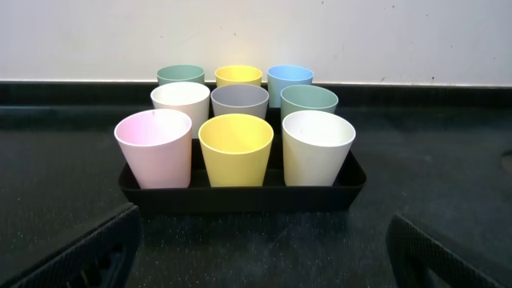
How far into the scene is the pink cup, counting from the camera? In centimeters, please. Number only.

24.7

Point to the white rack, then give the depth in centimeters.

Not in this picture

Give the pixel coordinates of the tray.

(241, 197)

Locate a white cup and estimate the distance from the camera (centimeters).

(318, 148), 24.7 cm

